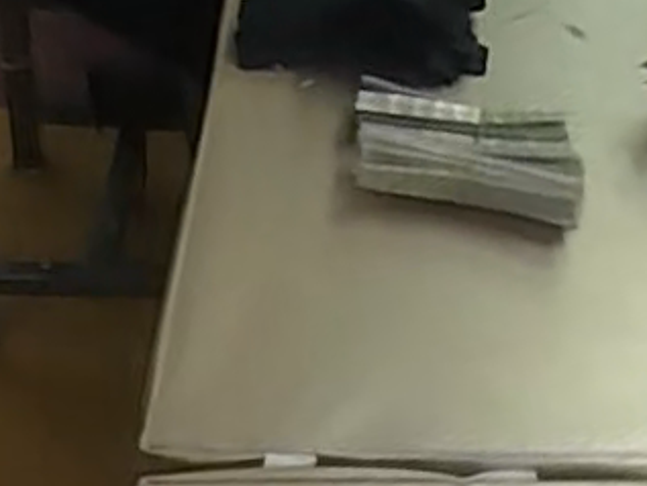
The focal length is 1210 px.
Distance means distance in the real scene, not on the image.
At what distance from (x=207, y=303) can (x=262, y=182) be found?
8.7 cm

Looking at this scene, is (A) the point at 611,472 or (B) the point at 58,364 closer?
(A) the point at 611,472

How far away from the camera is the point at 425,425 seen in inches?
21.45

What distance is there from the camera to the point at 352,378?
566 millimetres

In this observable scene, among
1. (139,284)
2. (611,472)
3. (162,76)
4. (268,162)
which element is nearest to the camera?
(611,472)

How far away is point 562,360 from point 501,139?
12.9 cm

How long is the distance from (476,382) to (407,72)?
0.676 ft

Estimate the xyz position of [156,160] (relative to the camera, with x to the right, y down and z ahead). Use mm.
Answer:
(-192, -98, 1444)

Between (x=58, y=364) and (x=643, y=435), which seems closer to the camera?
(x=643, y=435)

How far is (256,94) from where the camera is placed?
27.43 inches

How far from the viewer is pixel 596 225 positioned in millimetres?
616

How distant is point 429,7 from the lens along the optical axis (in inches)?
27.24

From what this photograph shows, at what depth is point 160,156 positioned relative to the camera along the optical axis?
143.9 centimetres

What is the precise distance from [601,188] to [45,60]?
78.7cm

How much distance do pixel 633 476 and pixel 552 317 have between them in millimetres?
88

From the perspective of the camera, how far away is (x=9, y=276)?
1.327 meters

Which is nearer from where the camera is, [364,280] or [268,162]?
[364,280]

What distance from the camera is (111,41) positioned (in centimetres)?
110.1

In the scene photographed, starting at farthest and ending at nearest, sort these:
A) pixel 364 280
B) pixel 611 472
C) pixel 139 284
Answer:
1. pixel 139 284
2. pixel 364 280
3. pixel 611 472

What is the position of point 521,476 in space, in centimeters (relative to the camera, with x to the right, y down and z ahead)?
(8.7, 10.2, 53.2)

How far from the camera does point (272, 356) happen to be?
574mm

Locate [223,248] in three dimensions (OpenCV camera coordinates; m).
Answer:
(-0.050, 0.002, 0.627)

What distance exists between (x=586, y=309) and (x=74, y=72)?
0.817 meters
